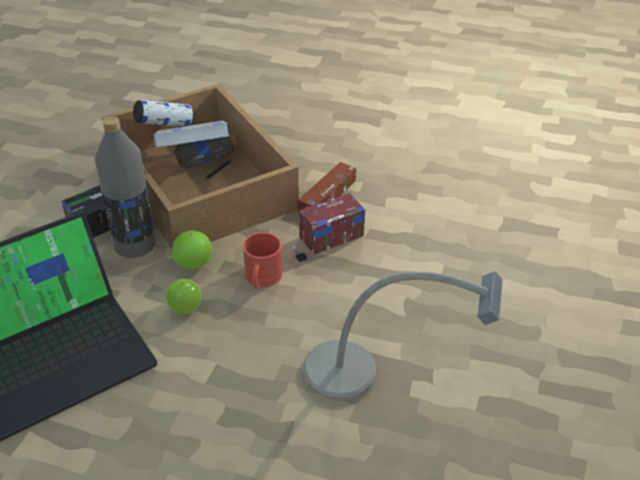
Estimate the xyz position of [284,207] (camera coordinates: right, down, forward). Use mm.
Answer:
(-79, -72, 1736)

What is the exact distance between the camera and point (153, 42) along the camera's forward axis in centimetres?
234.4

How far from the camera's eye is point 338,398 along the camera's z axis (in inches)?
53.76

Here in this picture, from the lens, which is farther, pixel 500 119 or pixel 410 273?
pixel 500 119

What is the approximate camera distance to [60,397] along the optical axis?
135.6 cm

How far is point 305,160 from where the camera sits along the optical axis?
1.905 meters

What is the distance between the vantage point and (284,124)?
2.022m

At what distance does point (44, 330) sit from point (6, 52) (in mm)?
1161

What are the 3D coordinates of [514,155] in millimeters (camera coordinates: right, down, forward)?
(481, -209, 1932)

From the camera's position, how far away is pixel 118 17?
2464 millimetres

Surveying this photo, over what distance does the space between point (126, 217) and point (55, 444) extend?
471 mm

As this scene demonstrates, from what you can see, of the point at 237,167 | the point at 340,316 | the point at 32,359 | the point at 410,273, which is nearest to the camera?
the point at 410,273

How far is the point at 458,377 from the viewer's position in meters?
1.414

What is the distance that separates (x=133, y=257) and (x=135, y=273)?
0.159 feet

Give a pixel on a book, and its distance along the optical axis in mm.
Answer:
(190, 133), 1649 mm

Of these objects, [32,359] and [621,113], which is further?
[621,113]

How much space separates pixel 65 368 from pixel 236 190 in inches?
19.43

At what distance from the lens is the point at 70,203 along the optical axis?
1666 millimetres

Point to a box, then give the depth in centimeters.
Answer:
(329,186), 176.7 centimeters
